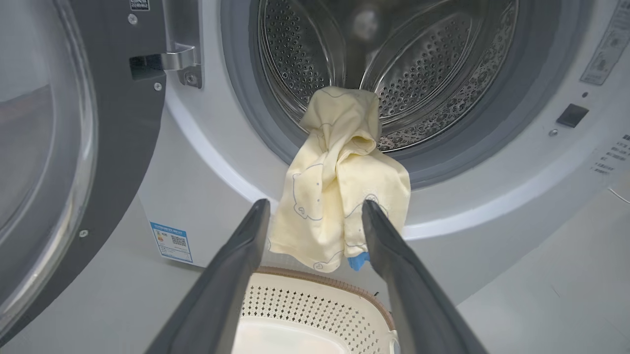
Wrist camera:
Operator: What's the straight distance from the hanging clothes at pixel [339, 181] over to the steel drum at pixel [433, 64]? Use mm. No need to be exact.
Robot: 423 mm
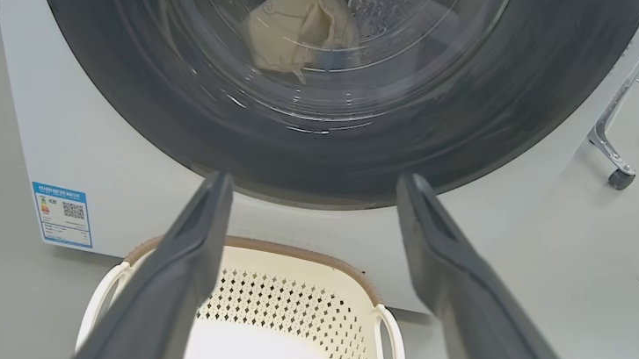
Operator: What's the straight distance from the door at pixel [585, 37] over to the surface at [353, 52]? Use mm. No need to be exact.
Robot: 213 mm
